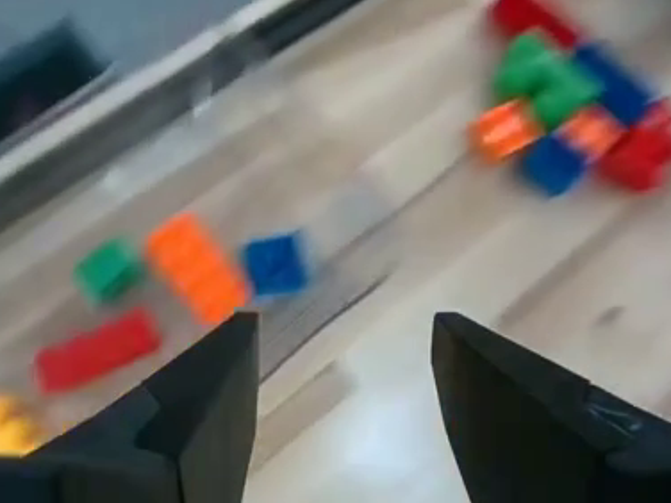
**0.7 in wide hole, the green block @ (x=109, y=272) pass or not**
no

**Width across the small blue block @ (x=273, y=254), please. Answer in inches. Tell me briefly.**
Side to side, the width of the small blue block @ (x=273, y=254) is about 1.3 in.

**wondering how long the red block @ (x=70, y=362) is
Answer in inches. Tell me briefly.**
The longest visible dimension of the red block @ (x=70, y=362) is 2.6 in.

